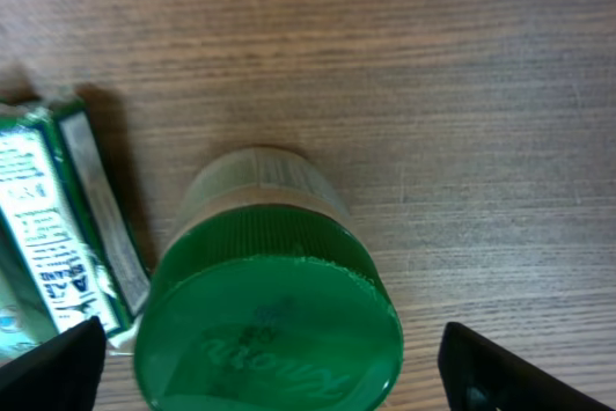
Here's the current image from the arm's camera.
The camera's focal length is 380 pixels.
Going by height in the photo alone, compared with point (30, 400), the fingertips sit higher.
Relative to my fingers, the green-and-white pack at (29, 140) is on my left.
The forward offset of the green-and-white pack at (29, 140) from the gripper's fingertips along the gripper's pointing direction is 43 mm.
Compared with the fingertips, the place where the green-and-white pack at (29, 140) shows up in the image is higher.
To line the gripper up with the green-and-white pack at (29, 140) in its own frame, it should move 77 mm left and 40 mm up.
